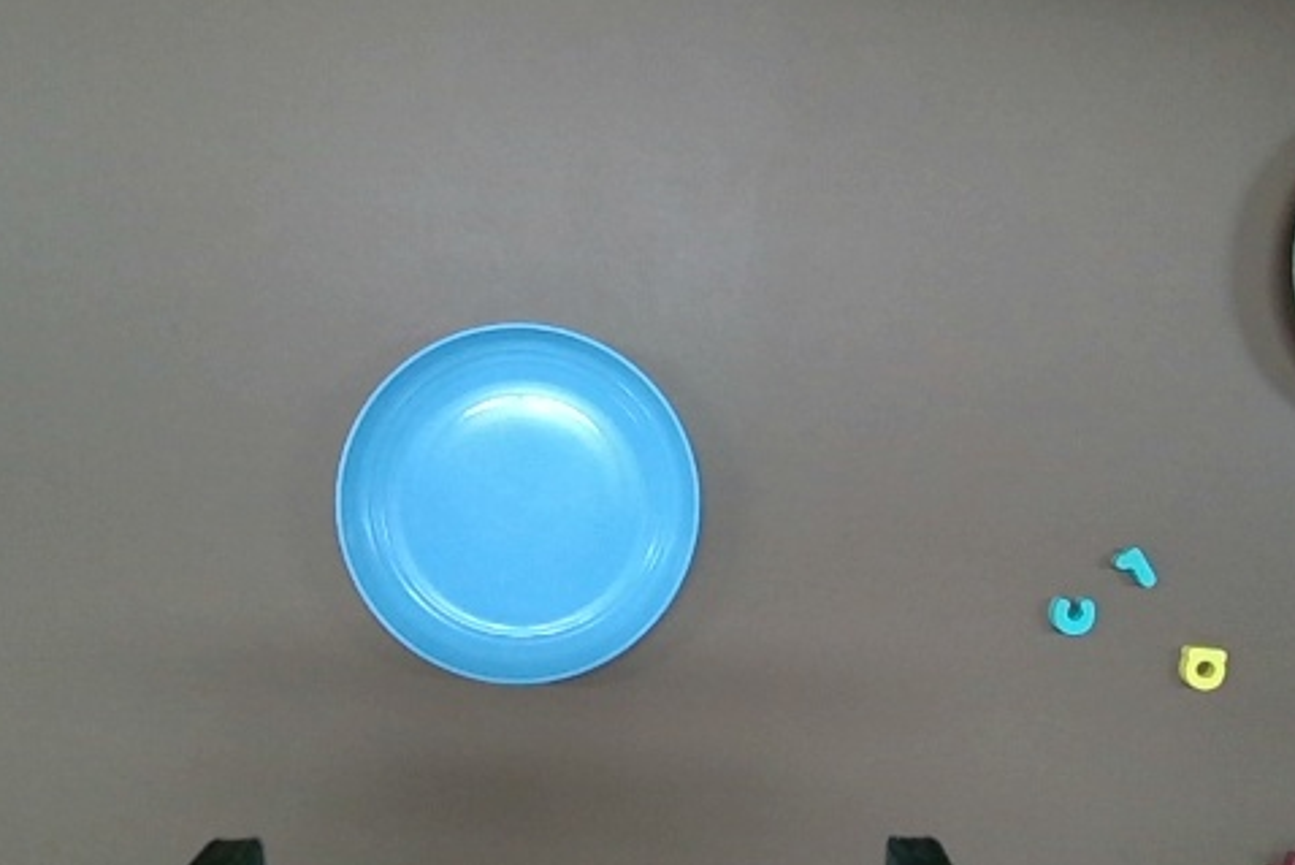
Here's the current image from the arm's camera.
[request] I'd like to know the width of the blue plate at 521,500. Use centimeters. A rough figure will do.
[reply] ~20 centimeters.
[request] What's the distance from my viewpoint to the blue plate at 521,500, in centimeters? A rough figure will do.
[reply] ~59 centimeters.
